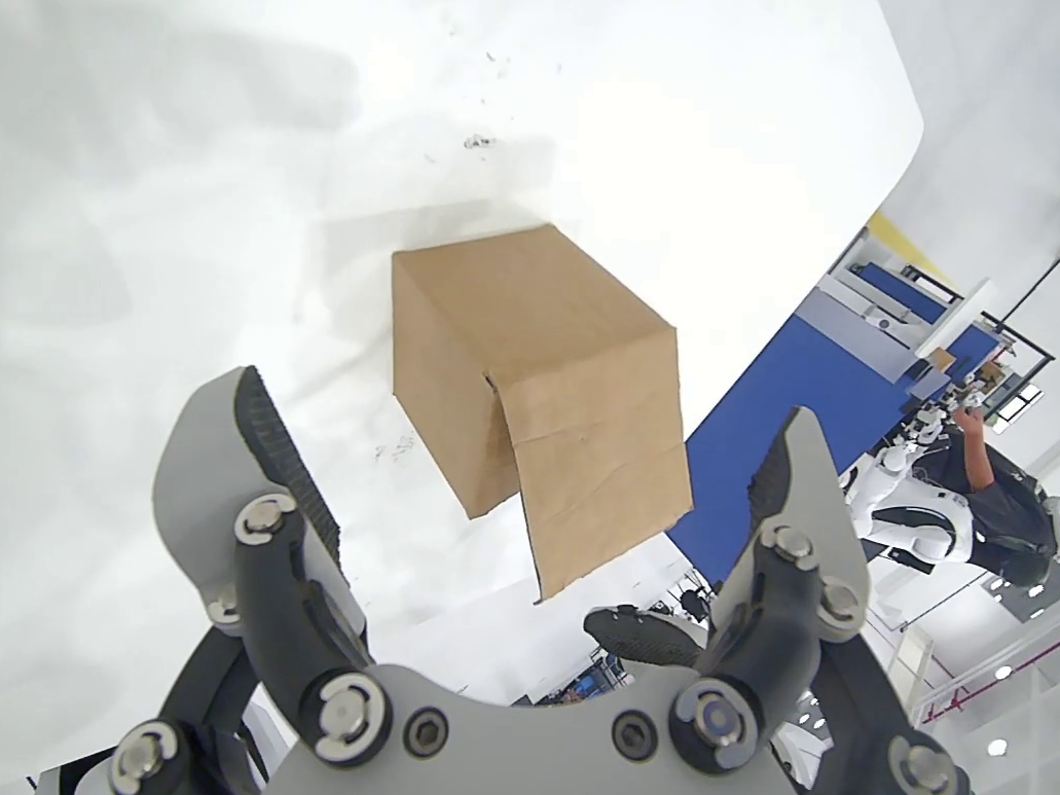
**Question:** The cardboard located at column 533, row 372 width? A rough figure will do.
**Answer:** roughly 107 mm

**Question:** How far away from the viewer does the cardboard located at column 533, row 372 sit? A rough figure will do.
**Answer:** roughly 158 mm

